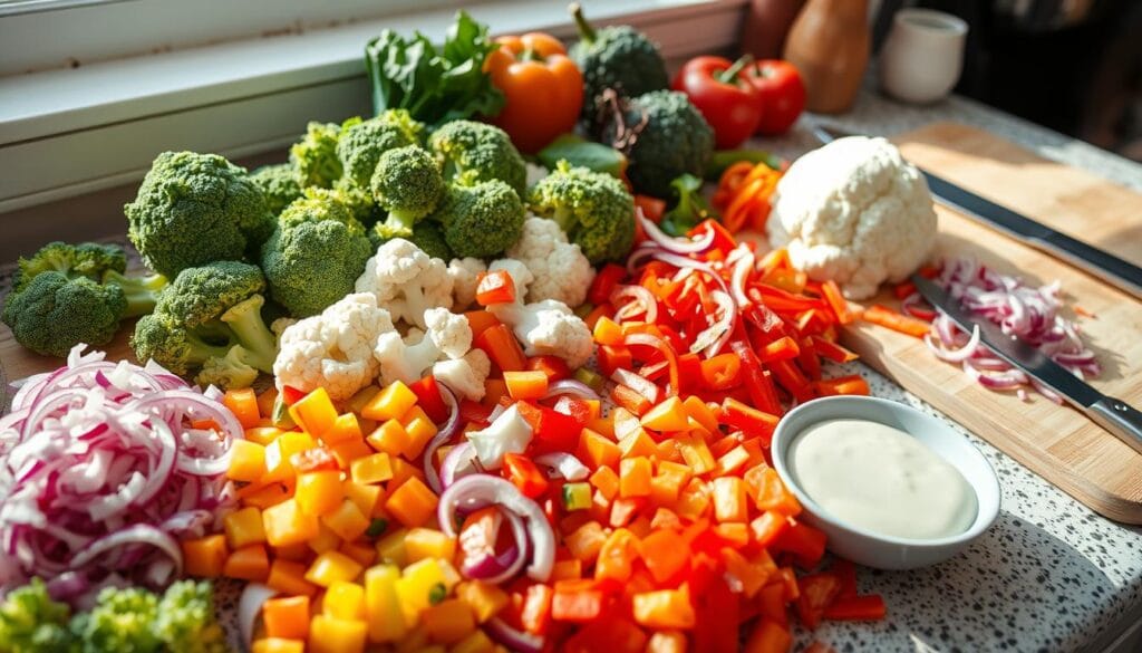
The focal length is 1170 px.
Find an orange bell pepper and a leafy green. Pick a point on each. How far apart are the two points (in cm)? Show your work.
Orange bell pepper: pixel (534, 89), depth ≈ 85.8 cm
Leafy green: pixel (434, 74), depth ≈ 83.2 cm
Difference across the image ≈ 7.1 cm
Depth difference = 85.8 - 83.2 = 2.6 cm
Straight-line distance = √(difference across the image² + depth difference²) = √(7.1² + 2.6²) = 7.6 cm
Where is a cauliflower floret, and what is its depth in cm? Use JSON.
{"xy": [854, 215], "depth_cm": 80.0}
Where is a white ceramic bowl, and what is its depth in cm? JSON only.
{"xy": [923, 433], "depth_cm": 67.2}
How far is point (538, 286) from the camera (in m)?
0.754
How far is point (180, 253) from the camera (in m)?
0.698
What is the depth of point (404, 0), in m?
0.970
